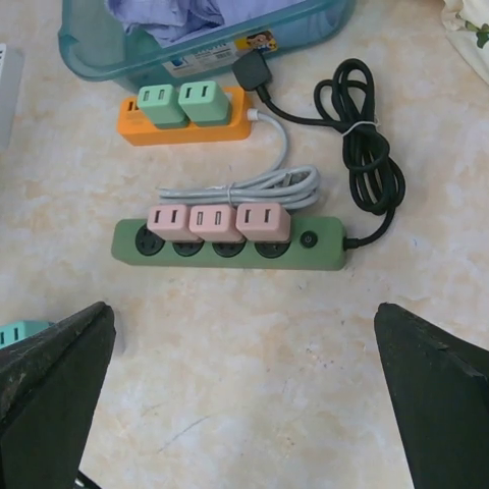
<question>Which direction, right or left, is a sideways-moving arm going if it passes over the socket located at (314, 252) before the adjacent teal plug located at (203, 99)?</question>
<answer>left</answer>
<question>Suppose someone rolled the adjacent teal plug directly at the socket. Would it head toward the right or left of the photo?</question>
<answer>right</answer>
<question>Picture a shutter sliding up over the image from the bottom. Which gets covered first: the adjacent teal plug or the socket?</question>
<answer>the socket</answer>
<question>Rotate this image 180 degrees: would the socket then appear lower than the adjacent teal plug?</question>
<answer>no</answer>
